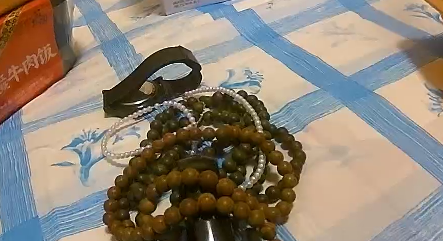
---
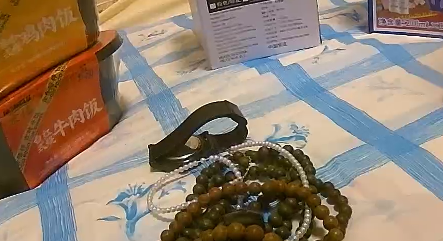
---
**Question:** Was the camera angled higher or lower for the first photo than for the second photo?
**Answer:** lower

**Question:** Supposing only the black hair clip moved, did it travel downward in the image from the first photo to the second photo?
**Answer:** yes

